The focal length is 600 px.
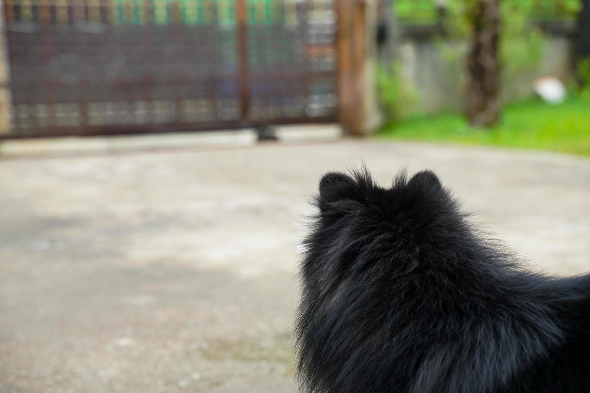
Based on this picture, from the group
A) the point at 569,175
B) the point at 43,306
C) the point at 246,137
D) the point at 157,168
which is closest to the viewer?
the point at 43,306

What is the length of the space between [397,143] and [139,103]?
3.98m

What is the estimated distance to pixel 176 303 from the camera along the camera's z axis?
3.17 m

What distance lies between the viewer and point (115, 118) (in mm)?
9188

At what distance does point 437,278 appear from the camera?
1.43 m

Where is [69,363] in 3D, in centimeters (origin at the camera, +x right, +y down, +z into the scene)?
(-95, 70, 253)

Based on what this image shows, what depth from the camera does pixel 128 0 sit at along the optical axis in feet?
29.7

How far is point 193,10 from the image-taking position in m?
9.48

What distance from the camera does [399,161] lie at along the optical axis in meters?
7.04

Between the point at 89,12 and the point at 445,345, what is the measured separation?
29.3ft

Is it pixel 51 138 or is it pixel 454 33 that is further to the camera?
pixel 454 33

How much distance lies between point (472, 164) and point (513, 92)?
20.8ft

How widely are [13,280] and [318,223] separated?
8.56 feet

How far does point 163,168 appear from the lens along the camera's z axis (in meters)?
7.27

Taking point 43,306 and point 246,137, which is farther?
point 246,137

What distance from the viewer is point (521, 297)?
4.58 ft

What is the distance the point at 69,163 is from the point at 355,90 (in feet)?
14.4

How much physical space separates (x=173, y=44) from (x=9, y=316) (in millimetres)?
6897

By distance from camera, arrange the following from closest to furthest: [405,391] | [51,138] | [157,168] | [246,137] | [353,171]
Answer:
1. [405,391]
2. [353,171]
3. [157,168]
4. [51,138]
5. [246,137]

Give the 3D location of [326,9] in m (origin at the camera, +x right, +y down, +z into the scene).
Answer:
(0.49, -2.96, 9.50)

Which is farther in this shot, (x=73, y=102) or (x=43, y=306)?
(x=73, y=102)

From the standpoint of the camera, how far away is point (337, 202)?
1591mm

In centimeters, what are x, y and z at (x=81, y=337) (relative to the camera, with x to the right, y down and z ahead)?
(-98, 65, 278)
